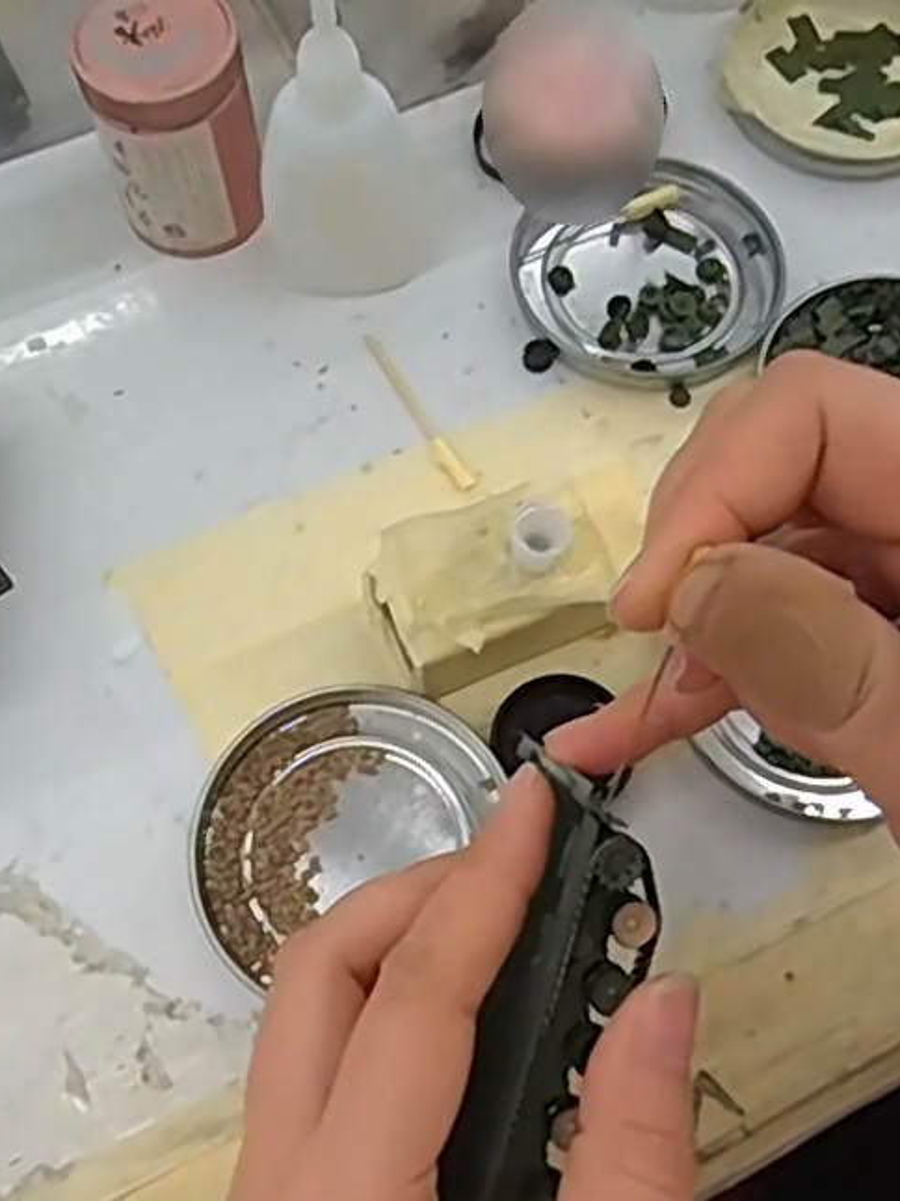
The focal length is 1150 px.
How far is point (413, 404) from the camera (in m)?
0.330
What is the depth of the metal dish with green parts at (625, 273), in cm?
34.7
